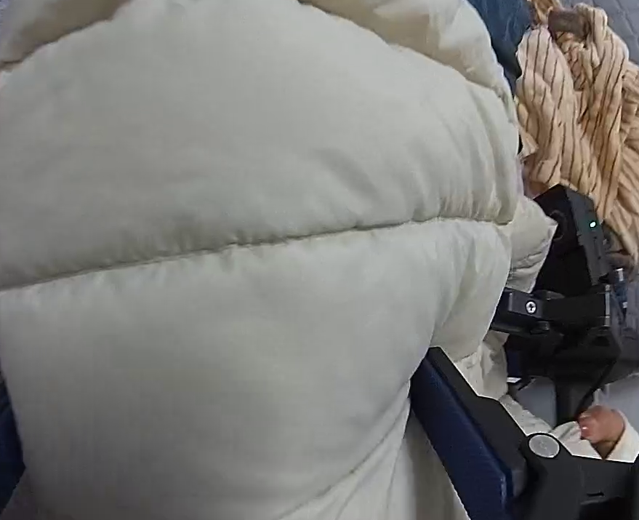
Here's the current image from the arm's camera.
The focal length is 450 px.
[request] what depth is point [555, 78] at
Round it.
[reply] Estimated at 58 centimeters.
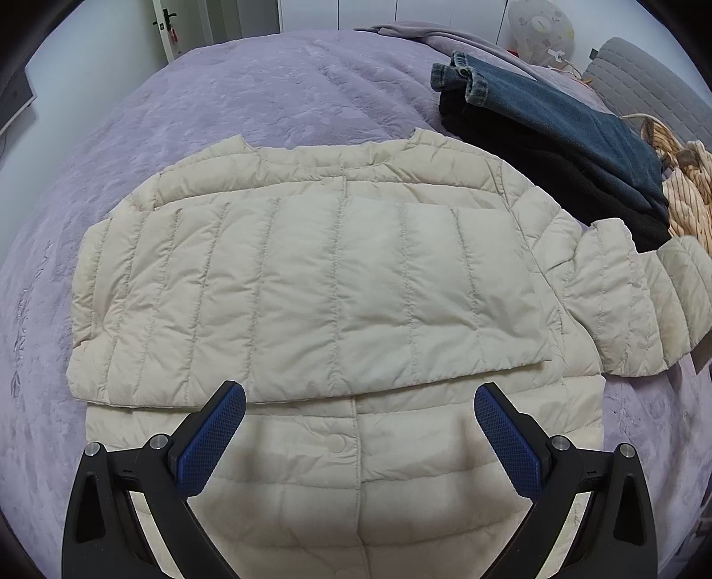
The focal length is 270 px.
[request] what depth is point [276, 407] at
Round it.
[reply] Estimated at 13 centimeters.
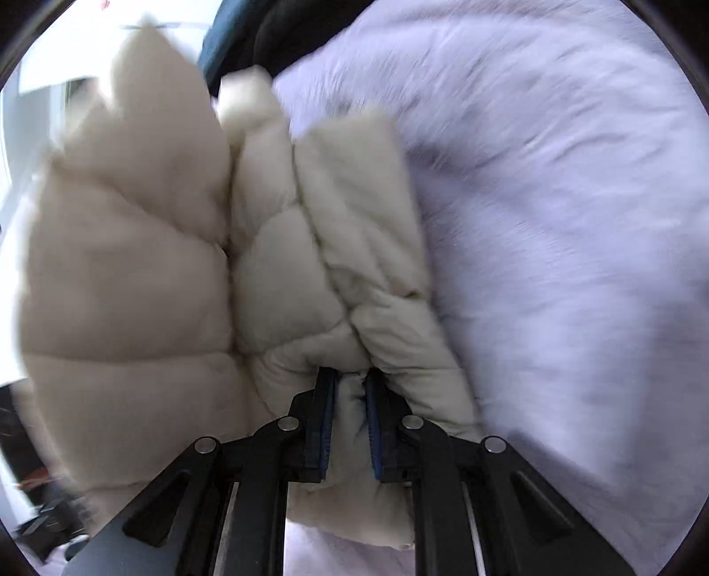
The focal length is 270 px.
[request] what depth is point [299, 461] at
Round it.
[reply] Estimated at 7 centimeters.
